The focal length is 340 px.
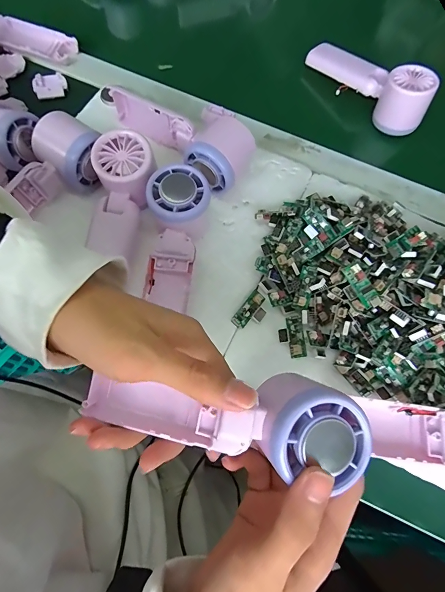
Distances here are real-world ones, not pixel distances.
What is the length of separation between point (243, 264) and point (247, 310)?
5.1cm

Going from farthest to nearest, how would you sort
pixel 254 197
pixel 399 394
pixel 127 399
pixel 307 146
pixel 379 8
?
pixel 379 8 → pixel 307 146 → pixel 254 197 → pixel 399 394 → pixel 127 399

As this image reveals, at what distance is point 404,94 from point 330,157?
99mm

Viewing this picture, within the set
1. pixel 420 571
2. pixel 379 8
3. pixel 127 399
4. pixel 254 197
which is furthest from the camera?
pixel 379 8

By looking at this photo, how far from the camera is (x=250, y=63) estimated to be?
0.79 m

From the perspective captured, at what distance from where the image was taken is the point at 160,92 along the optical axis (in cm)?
41.4

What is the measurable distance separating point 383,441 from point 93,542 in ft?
0.87

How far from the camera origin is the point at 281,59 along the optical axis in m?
0.78

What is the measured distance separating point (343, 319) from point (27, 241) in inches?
9.53

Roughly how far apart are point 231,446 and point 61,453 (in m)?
0.21

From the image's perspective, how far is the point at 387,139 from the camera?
0.45 metres

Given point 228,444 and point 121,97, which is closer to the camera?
point 228,444

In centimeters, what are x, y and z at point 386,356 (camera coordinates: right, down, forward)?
(13.4, 5.0, 27.4)

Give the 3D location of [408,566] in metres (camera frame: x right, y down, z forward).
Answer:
(0.275, 0.401, 0.495)

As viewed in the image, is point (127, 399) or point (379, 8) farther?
point (379, 8)

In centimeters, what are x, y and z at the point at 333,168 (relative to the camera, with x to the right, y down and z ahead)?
(13.0, -14.9, 39.4)

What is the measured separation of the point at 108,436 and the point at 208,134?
10.79 inches

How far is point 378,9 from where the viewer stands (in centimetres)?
67.9

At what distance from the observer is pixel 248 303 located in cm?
31.6

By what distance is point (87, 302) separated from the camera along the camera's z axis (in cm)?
18.0

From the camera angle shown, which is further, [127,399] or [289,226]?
[289,226]

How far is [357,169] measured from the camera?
1.300 ft

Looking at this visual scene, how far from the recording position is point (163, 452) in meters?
0.20
